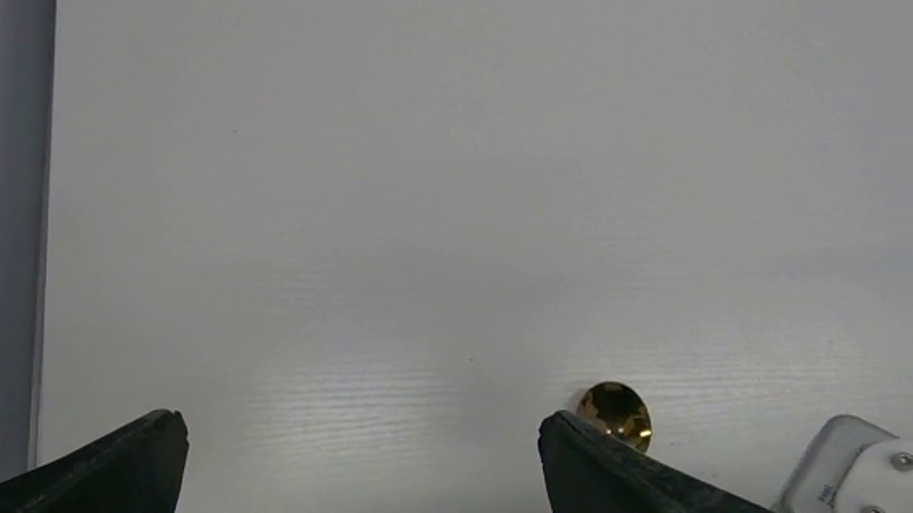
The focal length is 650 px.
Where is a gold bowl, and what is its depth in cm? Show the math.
Pixel: (613, 414)
Edge pixels: (585, 392), (651, 429)
Size in pixels = sqrt((651 - 585)^2 + (429 - 392)^2) = 76 px
Physical size: about 3.8 cm
Depth = focal length * physical size / size in pixels = 650 * 3.8 / 76 = 32.5 cm
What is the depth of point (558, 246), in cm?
37.0
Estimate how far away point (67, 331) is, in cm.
35.9
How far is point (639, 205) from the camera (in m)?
0.375
